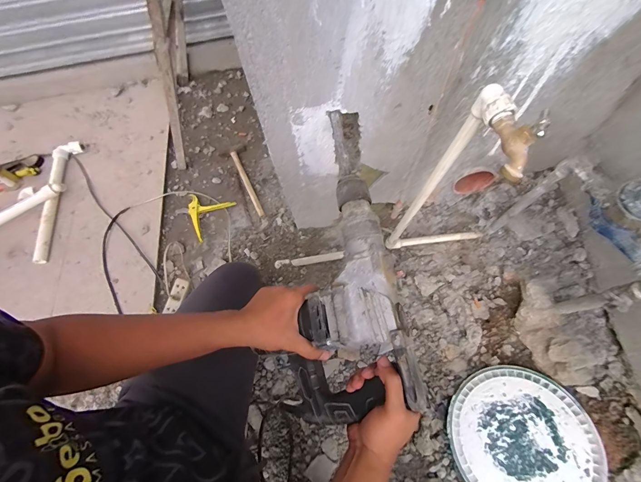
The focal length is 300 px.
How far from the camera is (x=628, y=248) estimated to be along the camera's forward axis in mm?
482

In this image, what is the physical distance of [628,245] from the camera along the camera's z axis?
481mm

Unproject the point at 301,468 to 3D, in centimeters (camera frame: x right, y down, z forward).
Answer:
(-4.4, 52.5, 68.9)

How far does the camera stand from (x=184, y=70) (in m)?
1.213

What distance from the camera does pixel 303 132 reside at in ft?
1.880

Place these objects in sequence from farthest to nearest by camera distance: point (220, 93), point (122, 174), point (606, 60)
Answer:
point (220, 93)
point (122, 174)
point (606, 60)

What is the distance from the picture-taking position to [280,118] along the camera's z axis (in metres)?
0.540

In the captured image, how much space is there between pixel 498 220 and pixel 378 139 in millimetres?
423

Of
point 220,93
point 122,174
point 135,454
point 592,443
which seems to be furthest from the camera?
point 220,93

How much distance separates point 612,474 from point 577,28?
85.5 centimetres

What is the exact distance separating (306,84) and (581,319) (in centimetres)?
77.7

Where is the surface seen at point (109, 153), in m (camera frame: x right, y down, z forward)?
(-0.796, -0.332, 1.124)

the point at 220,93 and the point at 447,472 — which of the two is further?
the point at 220,93

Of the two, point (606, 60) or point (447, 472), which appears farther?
point (447, 472)

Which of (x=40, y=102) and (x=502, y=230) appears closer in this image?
(x=502, y=230)

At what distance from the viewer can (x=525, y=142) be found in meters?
0.329

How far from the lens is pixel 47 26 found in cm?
109.5

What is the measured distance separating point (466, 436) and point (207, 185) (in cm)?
103.9

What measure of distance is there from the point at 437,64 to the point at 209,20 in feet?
3.627

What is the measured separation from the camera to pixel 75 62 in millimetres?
1216

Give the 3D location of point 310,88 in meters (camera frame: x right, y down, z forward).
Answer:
(-0.017, -0.248, 0.486)

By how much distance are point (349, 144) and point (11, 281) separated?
109.7cm

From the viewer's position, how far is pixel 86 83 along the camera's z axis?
4.217 feet
